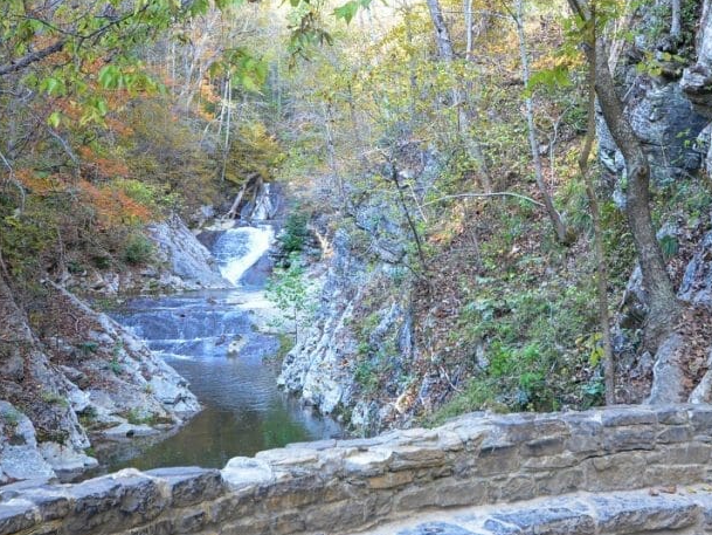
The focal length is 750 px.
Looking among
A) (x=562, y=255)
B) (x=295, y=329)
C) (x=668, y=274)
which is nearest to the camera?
(x=668, y=274)

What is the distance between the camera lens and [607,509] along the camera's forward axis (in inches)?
156

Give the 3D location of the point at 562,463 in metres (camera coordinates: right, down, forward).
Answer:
(1.17, 1.10, 4.16)

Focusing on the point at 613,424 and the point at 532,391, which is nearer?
the point at 613,424

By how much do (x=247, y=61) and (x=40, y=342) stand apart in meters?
9.41

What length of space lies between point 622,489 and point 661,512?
0.95 ft

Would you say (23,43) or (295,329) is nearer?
(23,43)

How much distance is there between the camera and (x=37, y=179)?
1085cm

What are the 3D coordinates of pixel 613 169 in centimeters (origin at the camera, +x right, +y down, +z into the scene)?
(339, -129, 952)

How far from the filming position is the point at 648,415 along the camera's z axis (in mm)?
4258

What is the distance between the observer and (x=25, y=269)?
12.8 meters

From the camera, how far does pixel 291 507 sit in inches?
141

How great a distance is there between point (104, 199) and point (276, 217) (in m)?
17.2

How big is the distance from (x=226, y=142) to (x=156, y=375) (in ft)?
56.0

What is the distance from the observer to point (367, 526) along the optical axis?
12.4ft

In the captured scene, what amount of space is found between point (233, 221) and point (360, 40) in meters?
18.3

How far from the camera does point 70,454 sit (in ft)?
33.1

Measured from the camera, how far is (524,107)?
33.5 feet

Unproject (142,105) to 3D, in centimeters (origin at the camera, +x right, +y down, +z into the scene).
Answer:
(-641, -491, 2346)

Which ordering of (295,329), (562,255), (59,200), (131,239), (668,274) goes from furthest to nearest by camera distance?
(131,239)
(295,329)
(59,200)
(562,255)
(668,274)

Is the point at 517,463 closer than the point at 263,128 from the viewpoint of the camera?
Yes

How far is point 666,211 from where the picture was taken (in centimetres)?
873

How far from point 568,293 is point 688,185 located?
1.99m
